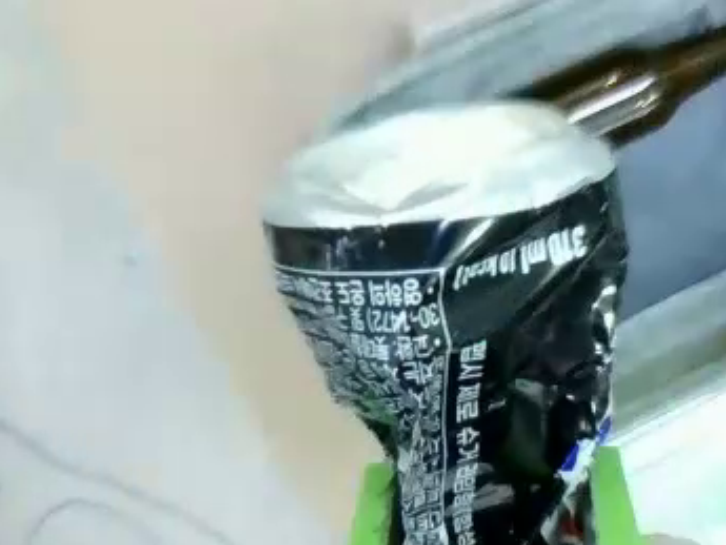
**Question:** Could you work out the distance between the spot at pixel column 112, row 468 and the spot at pixel column 203, row 13 (centimeters)? Round it.
**Answer:** 85

**Question:** How much is the distance from the spot at pixel column 440, row 146 to the spot at pixel column 59, row 470 (centimeters)? Round it.
**Answer:** 116

**Question:** Can you tell if the spot at pixel column 474, row 489 is closer to the camera than the spot at pixel column 203, row 13? (yes/no)
**Answer:** Yes

**Question:** Guess how far the spot at pixel column 440, row 146 is from the lens. [centimeters] Round it.
**Answer:** 11

**Question:** which is deeper the spot at pixel column 83, row 396 or the spot at pixel column 508, row 392
**Answer:** spot at pixel column 83, row 396

**Question:** depth from camera for the spot at pixel column 112, row 468
[centimeters] Round it.
**Answer:** 111

**Question:** what depth is the spot at pixel column 59, row 470 at
[centimeters] Round it.
**Answer:** 111

